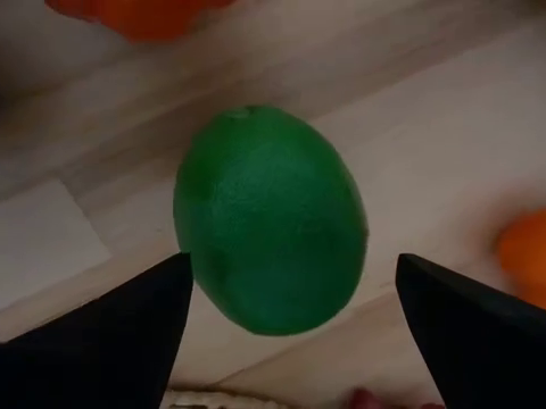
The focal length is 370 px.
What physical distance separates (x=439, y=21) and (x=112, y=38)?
0.131m

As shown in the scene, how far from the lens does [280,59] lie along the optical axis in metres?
0.146

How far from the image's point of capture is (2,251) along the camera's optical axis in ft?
0.491

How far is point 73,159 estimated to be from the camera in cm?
14.3

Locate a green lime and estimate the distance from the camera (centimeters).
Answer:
(269,222), 10.9 centimeters

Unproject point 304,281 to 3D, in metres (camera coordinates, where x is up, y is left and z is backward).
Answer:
(-0.024, -0.010, -0.116)

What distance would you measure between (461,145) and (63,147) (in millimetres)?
177

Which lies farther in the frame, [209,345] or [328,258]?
[209,345]

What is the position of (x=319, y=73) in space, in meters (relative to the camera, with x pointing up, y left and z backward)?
(0.054, -0.019, -0.152)

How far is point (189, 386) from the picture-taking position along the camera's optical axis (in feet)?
0.647

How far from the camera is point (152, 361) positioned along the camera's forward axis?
0.077 m

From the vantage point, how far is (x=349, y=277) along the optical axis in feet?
0.413

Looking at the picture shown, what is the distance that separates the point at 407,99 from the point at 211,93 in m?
0.086

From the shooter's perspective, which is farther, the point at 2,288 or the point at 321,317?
the point at 2,288

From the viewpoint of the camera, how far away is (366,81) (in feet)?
0.516

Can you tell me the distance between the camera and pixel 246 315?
0.119m

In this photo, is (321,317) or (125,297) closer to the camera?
(125,297)

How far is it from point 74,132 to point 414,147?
14.7cm
